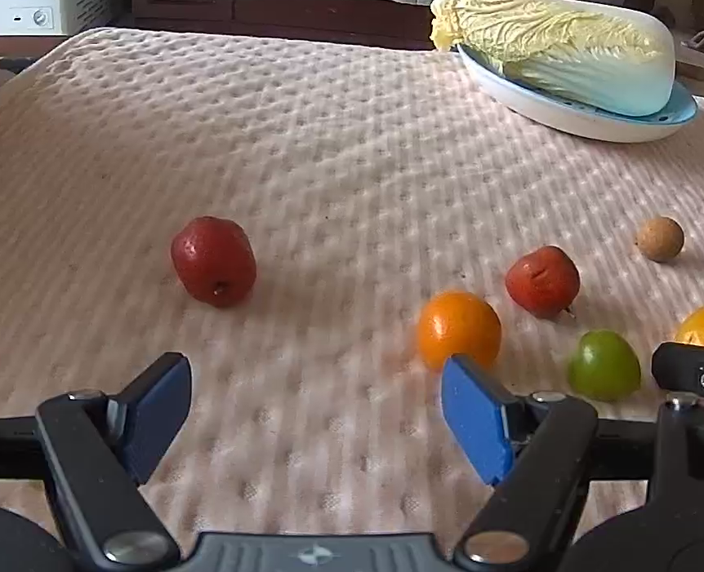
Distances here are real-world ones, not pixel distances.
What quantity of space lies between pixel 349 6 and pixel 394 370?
5.295ft

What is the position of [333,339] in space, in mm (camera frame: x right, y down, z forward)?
(-7, 21, 237)

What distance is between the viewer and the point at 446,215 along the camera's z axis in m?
0.313

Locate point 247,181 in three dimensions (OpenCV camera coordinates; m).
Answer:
(-0.055, -0.055, 0.316)

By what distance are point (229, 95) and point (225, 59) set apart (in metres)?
0.064

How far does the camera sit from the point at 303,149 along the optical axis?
0.347 m

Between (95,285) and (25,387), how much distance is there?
0.198 ft

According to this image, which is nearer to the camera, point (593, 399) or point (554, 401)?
point (554, 401)

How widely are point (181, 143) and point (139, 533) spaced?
30.4cm

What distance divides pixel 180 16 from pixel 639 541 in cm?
187.2

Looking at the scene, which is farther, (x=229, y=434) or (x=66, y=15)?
(x=66, y=15)

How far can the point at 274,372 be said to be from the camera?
8.70 inches

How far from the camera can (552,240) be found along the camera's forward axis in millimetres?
305

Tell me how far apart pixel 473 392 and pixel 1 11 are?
1823 millimetres

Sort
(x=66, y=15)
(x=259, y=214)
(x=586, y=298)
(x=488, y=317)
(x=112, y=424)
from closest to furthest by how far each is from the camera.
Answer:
1. (x=112, y=424)
2. (x=488, y=317)
3. (x=586, y=298)
4. (x=259, y=214)
5. (x=66, y=15)

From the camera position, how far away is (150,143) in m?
0.333

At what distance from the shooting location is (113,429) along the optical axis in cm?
9.9

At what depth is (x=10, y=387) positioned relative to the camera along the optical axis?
0.631 feet

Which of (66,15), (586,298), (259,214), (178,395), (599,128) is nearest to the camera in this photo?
(178,395)

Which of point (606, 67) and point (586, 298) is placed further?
point (606, 67)

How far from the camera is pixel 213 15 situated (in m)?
1.641

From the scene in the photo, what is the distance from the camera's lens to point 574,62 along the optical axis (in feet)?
1.332

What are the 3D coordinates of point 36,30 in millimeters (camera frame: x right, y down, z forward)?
(-894, -710, 1449)
